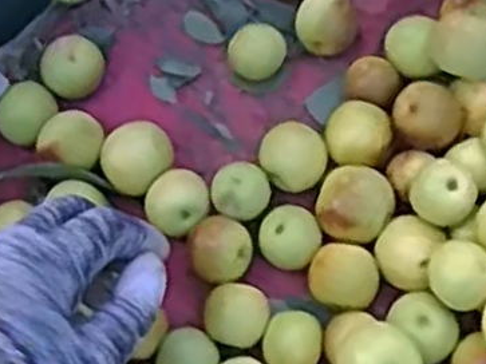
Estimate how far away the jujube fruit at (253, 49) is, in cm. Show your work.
Edge pixels: (226, 52), (287, 52)
Actual size ≈ 3.4 cm
Size in pixels = 287 - 226 = 61 px
Focal length ≈ 990 px
Depth = focal length × actual size / size in pixels = 990 × 3.4 / 61 = 55.2 cm
